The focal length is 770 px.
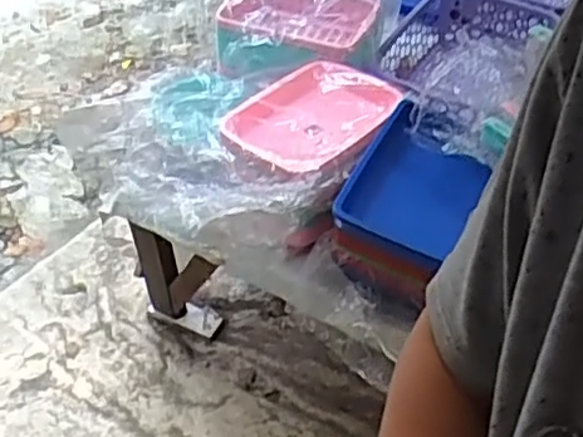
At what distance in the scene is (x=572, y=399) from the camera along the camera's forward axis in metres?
0.321

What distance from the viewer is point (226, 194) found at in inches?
48.52

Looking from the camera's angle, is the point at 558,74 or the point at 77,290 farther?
the point at 77,290

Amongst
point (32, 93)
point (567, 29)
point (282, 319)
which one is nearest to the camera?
point (567, 29)

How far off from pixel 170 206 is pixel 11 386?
652 mm

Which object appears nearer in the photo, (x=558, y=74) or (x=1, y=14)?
(x=558, y=74)

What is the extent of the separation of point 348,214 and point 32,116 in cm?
142.4

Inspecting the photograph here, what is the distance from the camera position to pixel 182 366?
1.682 metres

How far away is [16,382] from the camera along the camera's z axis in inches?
64.58

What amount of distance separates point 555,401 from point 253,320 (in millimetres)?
1457

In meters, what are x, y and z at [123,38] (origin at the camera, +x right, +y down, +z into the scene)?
(-0.553, -0.595, 2.532)

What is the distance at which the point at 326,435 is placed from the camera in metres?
1.547

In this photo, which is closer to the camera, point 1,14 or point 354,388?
point 354,388

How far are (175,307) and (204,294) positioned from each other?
10.2cm

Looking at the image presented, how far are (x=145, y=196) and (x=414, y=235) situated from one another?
0.468 metres

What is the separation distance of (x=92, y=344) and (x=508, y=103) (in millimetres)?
1075

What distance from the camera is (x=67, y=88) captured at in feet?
7.750

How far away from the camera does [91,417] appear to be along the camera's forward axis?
159.9 cm

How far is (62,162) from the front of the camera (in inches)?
81.83

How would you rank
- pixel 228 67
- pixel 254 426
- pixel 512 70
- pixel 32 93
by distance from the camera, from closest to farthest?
pixel 512 70
pixel 228 67
pixel 254 426
pixel 32 93

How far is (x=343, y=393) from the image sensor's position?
1.618m

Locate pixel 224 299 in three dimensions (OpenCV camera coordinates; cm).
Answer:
(-15.9, 19.1, 181.5)

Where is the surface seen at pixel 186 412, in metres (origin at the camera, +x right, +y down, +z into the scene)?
(-0.220, 0.407, 1.610)
